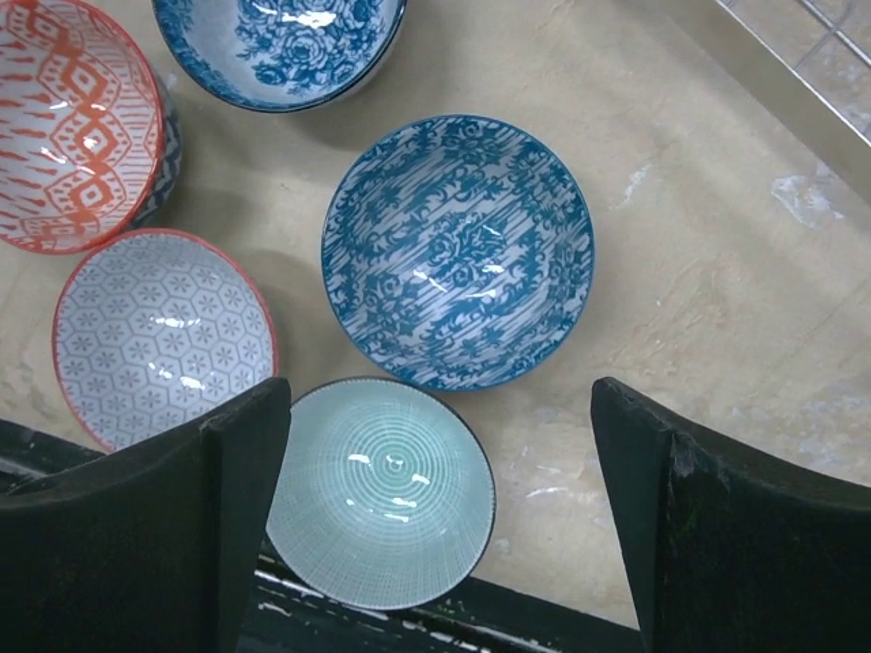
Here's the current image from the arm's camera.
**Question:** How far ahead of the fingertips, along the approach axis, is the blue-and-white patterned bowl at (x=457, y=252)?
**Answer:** Roughly 12.5 centimeters.

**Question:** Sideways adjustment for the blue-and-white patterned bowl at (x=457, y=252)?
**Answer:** My estimate is 0.8 centimeters to the right.

